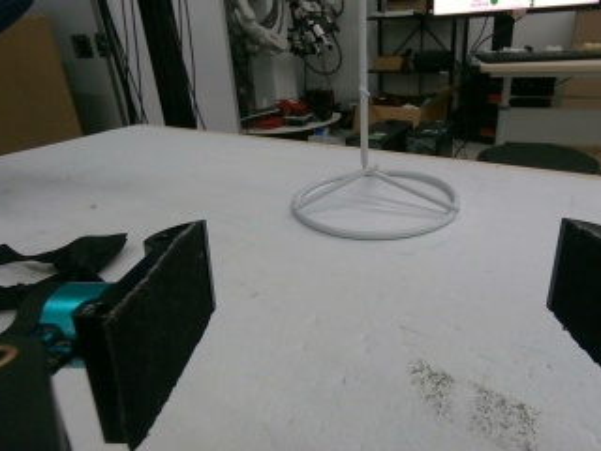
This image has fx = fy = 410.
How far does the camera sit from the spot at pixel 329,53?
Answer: 134.4 in
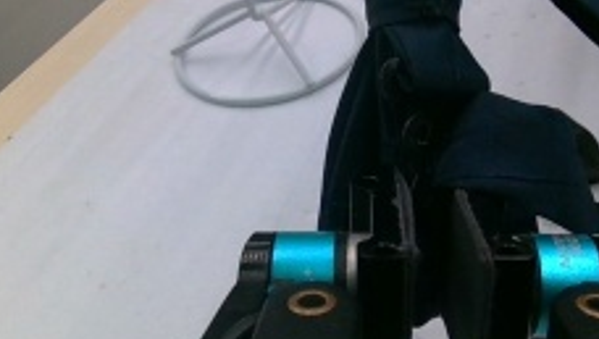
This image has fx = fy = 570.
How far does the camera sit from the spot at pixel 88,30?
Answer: 20.4 in
